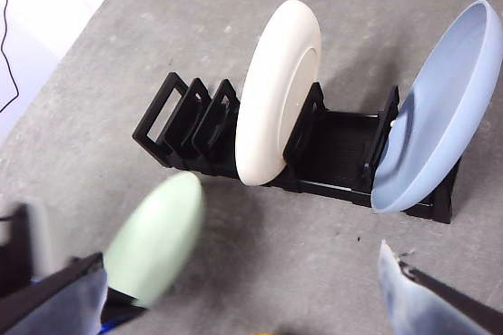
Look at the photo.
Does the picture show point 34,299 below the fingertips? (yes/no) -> Yes
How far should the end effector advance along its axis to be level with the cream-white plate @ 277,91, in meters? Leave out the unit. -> 0.257
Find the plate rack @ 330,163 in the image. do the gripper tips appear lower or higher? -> Lower
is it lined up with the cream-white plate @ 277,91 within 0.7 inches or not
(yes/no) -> No
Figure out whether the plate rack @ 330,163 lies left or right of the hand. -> right
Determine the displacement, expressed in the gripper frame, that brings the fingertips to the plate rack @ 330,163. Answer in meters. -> 0.104 right, 0.085 down, 0.360 forward
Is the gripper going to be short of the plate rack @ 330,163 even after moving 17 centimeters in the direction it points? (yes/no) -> Yes
